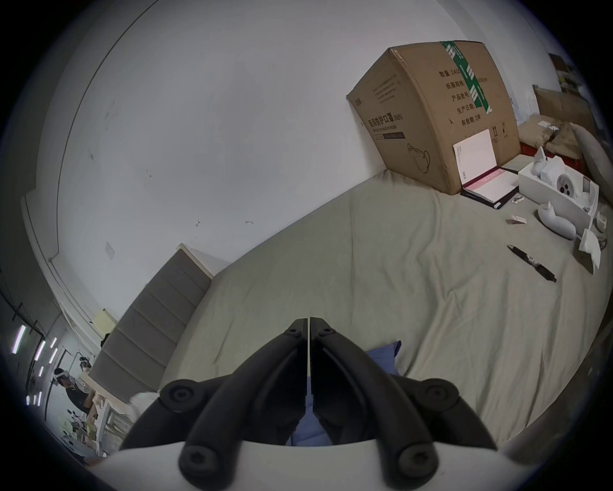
| camera depth of point column 230, row 329 (millimeters) | 603 |
| lens-to-point column 264, row 294 distance (millimeters) | 661 |
| sensor-to-point column 242, row 126 distance (millimeters) | 857 |
| farther item, point column 208, row 310 vs point column 307, row 179 | point column 307, row 179 |
| Distance (point column 264, row 294, point column 353, row 318) (millimeters) | 396 |
| point column 353, row 318 depth value (millimeters) | 367 |
| distance between point column 242, row 126 and point column 230, row 329 (millimeters) | 1039 |
| point column 340, row 302 z-depth (millimeters) | 423 |
